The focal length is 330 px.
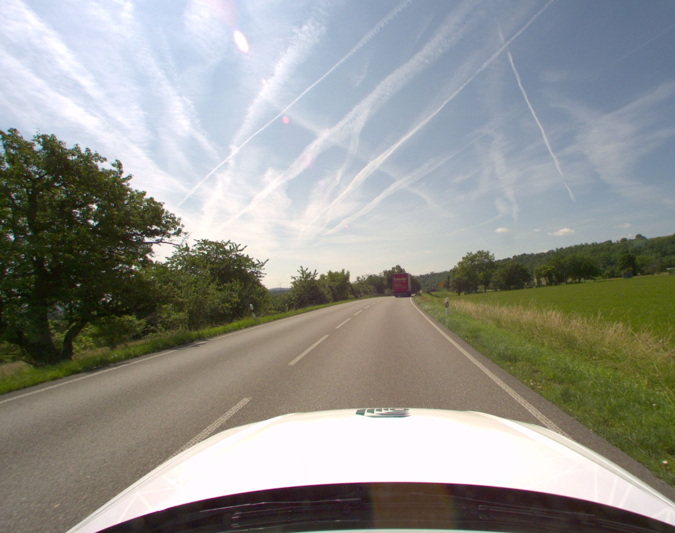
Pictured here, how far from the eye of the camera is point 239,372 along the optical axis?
619cm

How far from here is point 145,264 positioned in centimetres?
1755

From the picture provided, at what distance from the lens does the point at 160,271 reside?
30.7 metres

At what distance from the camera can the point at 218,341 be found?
10483 millimetres

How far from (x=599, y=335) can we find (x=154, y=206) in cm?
1418

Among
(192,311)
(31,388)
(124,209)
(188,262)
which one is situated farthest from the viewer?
(188,262)

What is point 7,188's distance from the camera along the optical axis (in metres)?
11.0

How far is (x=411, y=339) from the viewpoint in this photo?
9.23 m

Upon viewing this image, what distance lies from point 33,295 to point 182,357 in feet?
32.5

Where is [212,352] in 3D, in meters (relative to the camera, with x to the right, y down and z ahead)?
(-3.04, 2.14, 8.48)

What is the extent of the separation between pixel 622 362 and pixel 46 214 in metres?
16.6

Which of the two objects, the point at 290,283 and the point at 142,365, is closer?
the point at 142,365

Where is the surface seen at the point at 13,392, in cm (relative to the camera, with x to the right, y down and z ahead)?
(-512, 202, 583)

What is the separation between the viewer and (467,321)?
11558mm

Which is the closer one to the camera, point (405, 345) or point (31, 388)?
point (31, 388)

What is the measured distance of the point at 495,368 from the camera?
18.2 ft

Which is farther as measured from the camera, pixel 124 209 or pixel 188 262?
pixel 188 262

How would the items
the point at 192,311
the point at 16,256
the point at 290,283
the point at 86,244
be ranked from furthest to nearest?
the point at 290,283, the point at 192,311, the point at 86,244, the point at 16,256

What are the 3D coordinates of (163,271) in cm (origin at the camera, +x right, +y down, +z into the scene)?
(-1518, 56, 3116)

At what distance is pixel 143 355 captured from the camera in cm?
872

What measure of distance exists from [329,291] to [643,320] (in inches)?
1459

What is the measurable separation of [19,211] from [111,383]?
9680mm

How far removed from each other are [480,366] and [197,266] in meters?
30.2
